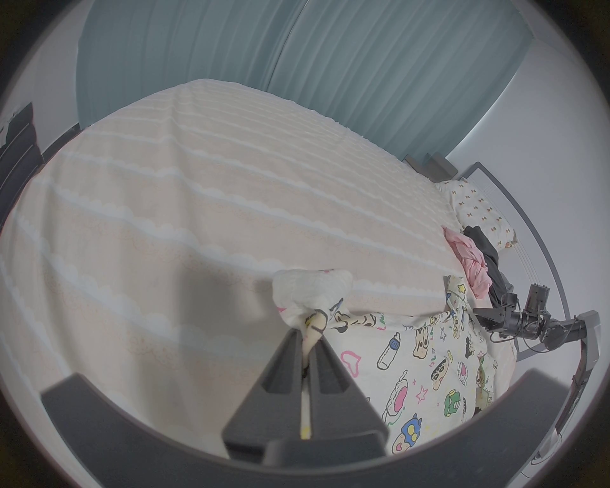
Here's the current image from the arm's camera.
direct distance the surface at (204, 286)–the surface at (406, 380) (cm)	22.3
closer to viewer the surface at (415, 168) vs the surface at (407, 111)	surface at (407, 111)
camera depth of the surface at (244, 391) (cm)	8.7
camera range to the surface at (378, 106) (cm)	84.6
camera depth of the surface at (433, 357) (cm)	16.0
